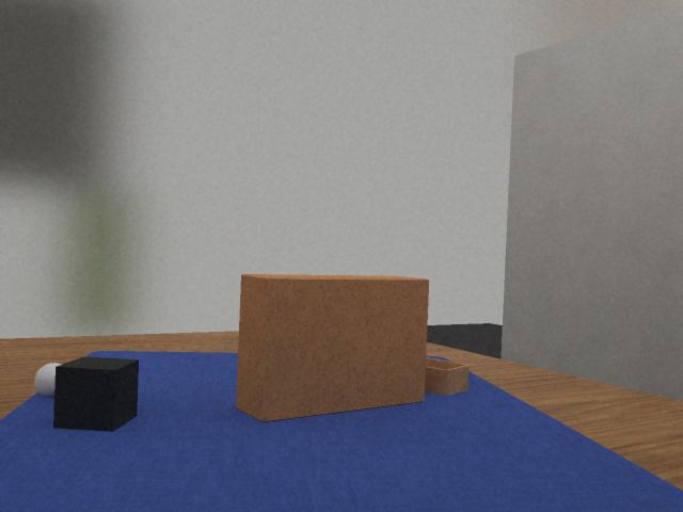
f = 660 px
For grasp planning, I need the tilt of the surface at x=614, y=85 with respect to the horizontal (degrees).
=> approx. 90°
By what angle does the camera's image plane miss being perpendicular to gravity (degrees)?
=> approx. 89°
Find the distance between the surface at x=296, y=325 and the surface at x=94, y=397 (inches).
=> approx. 4.5 in
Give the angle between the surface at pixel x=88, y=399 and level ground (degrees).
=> approx. 90°
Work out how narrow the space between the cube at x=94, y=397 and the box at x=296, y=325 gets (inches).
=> approx. 2.3 in
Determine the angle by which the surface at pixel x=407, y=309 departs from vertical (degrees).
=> approx. 0°
